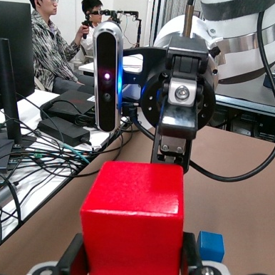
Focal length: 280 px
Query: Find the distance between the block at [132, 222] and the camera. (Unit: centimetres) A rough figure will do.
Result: I'd estimate 12 cm.
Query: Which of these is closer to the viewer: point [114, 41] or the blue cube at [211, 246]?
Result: Closer: point [114, 41]
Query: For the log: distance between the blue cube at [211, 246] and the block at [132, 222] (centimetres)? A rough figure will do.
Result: Just about 48 cm.
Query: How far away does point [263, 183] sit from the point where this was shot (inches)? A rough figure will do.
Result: About 34 in from the camera.
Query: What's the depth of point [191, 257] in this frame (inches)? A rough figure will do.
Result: Point [191, 257] sits about 5 in away.
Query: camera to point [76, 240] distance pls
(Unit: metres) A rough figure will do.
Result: That's 0.15 m.
